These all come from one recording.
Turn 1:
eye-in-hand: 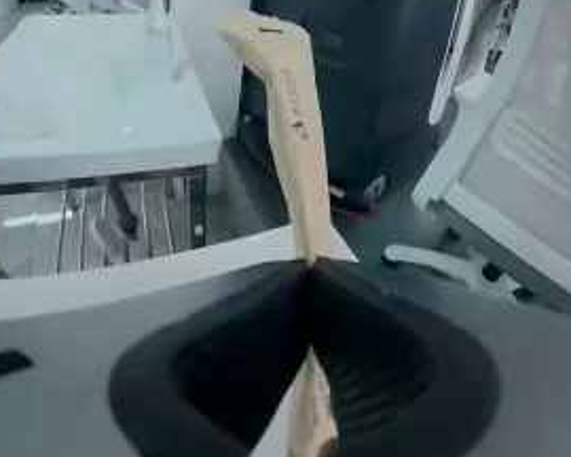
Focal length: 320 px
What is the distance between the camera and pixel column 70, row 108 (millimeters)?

555 mm.

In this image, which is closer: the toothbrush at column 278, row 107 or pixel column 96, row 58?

The toothbrush at column 278, row 107.

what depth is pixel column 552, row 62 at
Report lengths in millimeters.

320 mm.

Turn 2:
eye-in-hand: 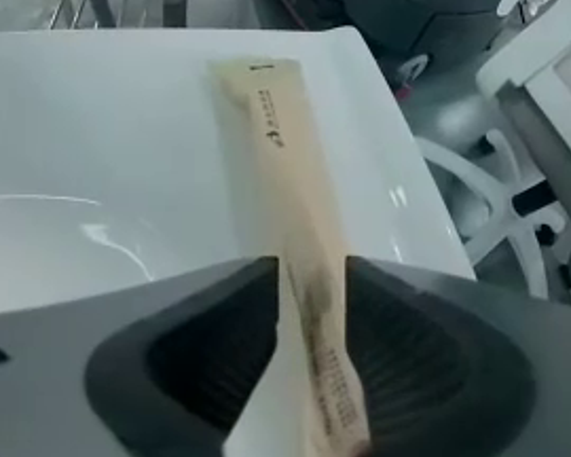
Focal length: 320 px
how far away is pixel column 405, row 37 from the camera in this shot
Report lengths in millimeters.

612 mm.

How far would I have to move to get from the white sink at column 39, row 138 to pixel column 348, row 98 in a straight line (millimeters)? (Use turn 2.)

154 mm.

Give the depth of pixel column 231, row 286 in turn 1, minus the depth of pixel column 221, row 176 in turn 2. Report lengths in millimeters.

-49 mm.

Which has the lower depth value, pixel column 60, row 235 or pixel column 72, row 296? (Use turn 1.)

Pixel column 72, row 296.

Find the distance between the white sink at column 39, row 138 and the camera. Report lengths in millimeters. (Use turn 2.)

121 mm.

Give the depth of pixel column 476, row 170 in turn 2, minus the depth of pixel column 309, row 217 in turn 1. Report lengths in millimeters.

509 mm.

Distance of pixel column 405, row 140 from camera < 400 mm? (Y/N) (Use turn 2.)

Y.

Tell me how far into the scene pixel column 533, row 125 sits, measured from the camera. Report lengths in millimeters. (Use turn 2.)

304 mm.

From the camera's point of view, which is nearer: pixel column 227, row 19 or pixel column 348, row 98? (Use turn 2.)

Pixel column 348, row 98.

